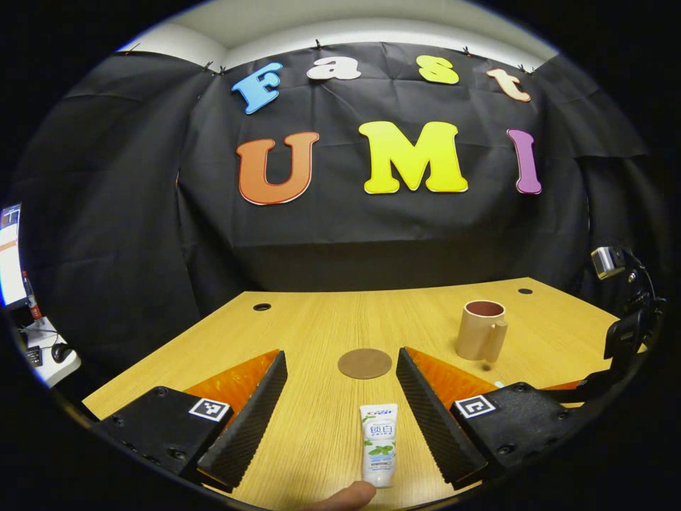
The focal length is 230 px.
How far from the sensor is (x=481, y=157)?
61.2 centimetres

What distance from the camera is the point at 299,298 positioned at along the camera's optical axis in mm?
691

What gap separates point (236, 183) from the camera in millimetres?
685

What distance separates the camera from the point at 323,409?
23.5 cm

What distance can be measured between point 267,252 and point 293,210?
6.86 inches

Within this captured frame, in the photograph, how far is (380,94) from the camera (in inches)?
24.17

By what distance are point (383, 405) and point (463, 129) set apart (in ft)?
2.98

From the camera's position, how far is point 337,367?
33.6cm

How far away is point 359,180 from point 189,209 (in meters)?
0.61

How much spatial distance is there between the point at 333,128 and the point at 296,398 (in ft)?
2.68

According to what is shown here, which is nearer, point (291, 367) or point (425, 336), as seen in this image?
point (291, 367)

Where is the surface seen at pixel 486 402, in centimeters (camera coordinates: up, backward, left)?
(-7.0, -6.1, -6.2)

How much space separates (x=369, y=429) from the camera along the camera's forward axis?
189mm

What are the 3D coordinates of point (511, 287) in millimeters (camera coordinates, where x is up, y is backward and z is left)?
(-117, -602, -579)

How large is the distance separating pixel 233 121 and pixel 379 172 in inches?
23.60

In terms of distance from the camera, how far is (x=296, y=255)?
0.71 metres

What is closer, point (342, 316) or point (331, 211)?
point (342, 316)

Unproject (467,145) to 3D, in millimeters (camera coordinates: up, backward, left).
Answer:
(438, -611, -439)

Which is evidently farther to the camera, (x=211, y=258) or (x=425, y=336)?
(x=211, y=258)

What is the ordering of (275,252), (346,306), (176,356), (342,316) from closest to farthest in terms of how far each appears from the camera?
1. (176,356)
2. (342,316)
3. (346,306)
4. (275,252)

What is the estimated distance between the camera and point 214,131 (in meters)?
0.65

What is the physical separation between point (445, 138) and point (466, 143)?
3.16 inches

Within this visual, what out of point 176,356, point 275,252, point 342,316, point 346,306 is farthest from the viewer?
point 275,252
